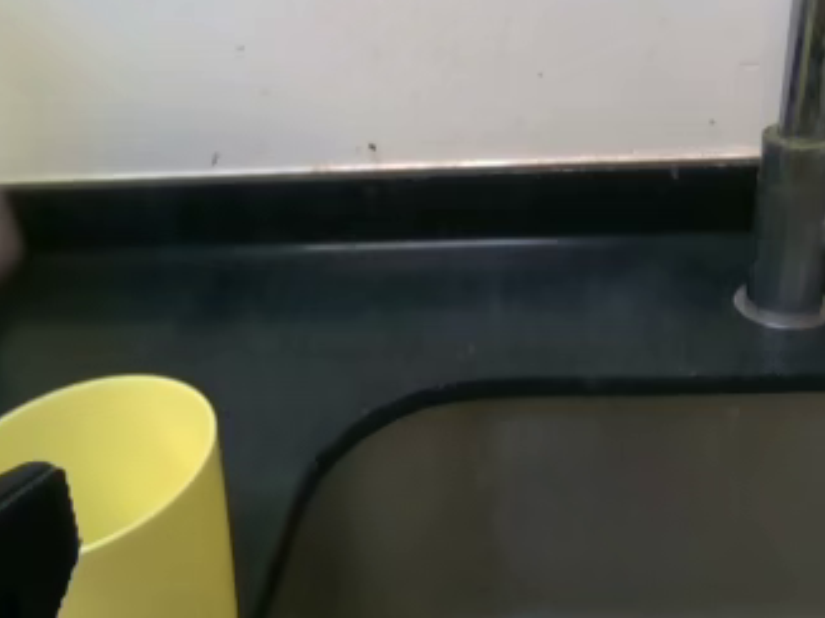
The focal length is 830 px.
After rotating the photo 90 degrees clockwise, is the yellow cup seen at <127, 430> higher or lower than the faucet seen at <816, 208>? higher
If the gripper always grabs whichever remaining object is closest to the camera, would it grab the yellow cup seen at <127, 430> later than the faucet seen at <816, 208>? no
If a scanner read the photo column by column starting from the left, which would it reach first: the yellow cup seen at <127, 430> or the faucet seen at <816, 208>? the yellow cup
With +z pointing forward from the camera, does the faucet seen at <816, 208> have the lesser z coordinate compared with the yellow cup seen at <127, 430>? no
